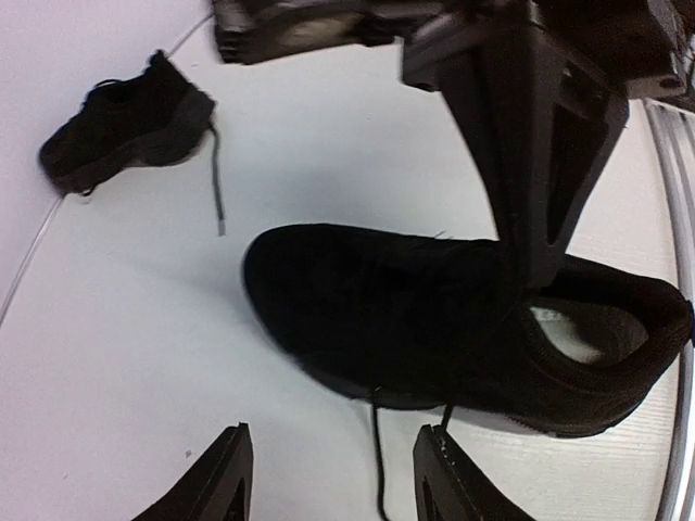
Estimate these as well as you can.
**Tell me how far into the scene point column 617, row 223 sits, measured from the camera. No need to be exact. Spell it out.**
Twenty-five centimetres.

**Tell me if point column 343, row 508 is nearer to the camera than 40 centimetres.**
Yes.

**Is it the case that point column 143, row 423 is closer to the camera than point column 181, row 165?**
Yes.

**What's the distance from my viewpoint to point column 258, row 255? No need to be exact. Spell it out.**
Twenty-three centimetres.

